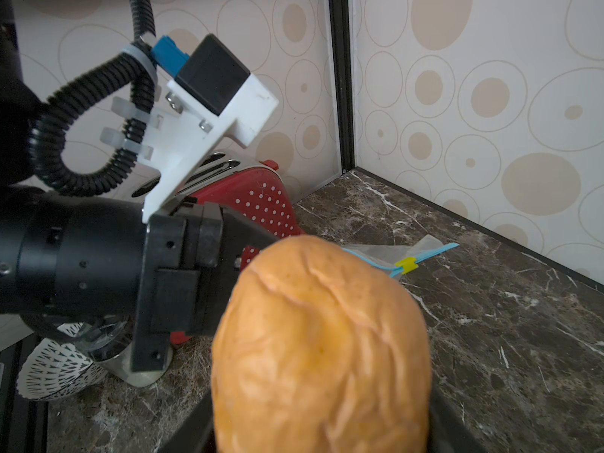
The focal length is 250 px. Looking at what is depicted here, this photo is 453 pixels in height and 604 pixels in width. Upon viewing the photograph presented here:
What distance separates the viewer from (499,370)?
30.5 cm

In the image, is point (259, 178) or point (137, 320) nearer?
point (137, 320)

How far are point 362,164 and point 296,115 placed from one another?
0.24 m

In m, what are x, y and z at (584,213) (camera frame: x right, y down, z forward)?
(0.440, -0.019, 0.358)

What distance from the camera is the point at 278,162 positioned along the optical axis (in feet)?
2.05

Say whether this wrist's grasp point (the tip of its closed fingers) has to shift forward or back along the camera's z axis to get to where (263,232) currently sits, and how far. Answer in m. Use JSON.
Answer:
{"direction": "forward", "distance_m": 0.058}

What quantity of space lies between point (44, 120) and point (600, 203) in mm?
588

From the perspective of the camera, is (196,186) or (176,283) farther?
(196,186)

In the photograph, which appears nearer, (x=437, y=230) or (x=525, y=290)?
(x=525, y=290)

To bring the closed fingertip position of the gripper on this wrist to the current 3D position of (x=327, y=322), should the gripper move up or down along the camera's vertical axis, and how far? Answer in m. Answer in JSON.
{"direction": "up", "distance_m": 0.028}

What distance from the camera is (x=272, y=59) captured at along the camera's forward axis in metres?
0.51

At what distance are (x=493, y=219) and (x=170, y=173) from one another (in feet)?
1.86

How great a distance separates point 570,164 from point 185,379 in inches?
20.88

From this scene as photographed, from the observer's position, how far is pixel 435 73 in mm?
445

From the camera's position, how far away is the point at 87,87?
0.11m

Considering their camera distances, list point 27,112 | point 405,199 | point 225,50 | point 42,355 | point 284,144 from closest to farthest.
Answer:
point 27,112, point 225,50, point 42,355, point 405,199, point 284,144

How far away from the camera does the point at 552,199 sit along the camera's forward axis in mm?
384

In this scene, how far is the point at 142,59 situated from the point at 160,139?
3.4 centimetres

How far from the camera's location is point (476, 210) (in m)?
0.50

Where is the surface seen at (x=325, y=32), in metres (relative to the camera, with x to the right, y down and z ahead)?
(0.054, -0.399, 0.553)

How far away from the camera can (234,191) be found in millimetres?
370

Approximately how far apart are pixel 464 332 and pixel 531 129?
31.1 cm

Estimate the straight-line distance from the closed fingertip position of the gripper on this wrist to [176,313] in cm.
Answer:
6.8

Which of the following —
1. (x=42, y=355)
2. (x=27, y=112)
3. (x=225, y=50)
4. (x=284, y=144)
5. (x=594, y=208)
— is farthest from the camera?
(x=284, y=144)

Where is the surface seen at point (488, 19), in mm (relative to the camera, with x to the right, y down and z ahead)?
(275, -285, 349)

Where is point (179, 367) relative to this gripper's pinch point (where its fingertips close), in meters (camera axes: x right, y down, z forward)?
(-0.186, 0.143, 0.292)

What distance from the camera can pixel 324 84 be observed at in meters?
0.61
